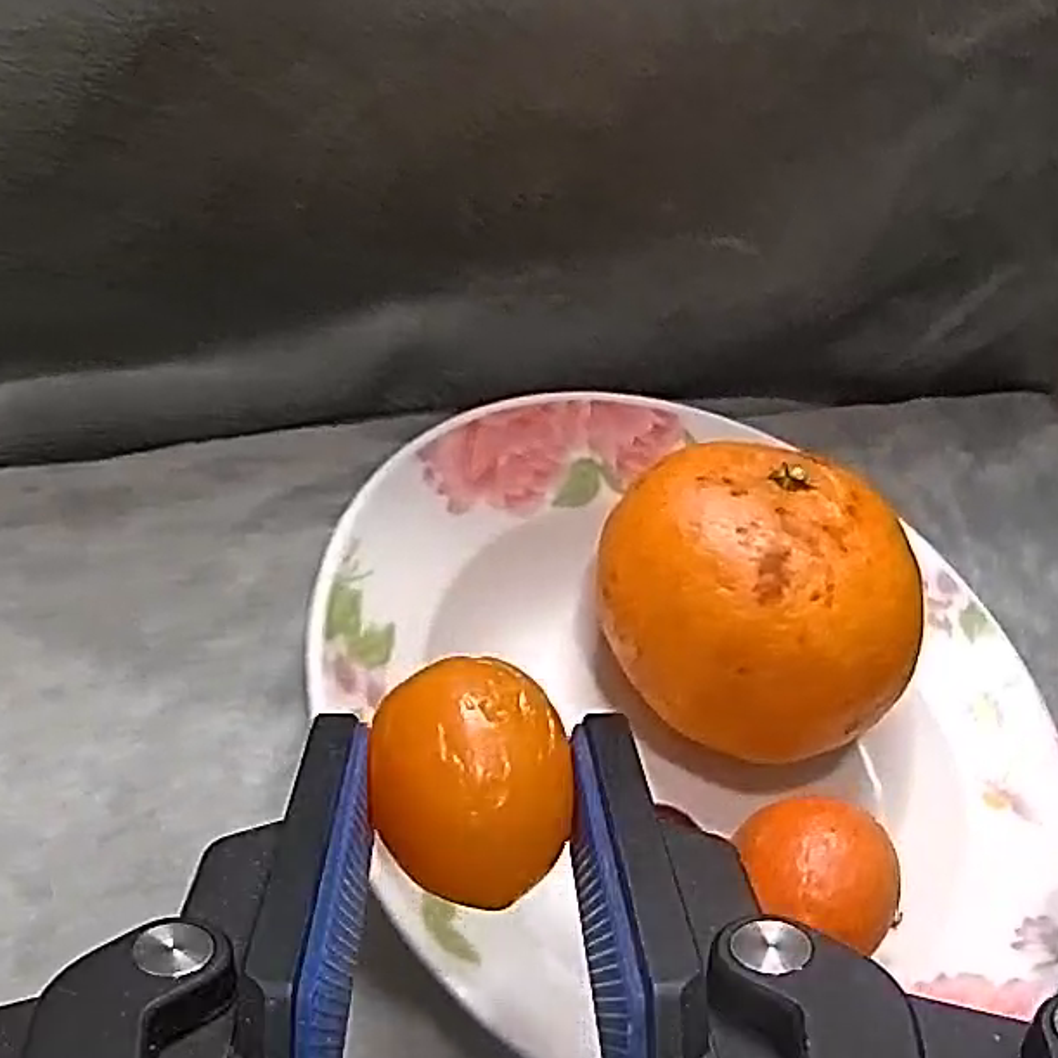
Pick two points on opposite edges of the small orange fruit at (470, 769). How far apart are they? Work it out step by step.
True span ≈ 2.9 cm
Edge pixels: (470, 657), (470, 908)
Apparent span = 908 - 657 = 251 px
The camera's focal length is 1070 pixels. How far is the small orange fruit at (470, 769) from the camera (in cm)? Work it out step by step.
Distance = focal length · true span / apparent span = 1070 · 2.9 / 251 = 12.4 cm
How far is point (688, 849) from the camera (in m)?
0.097
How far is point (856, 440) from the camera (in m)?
0.339
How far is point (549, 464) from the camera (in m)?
0.247
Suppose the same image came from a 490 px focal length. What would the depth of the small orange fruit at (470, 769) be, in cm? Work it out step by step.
Distance = focal length · true span / apparent span = 490 · 2.9 / 251 = 5.7 cm
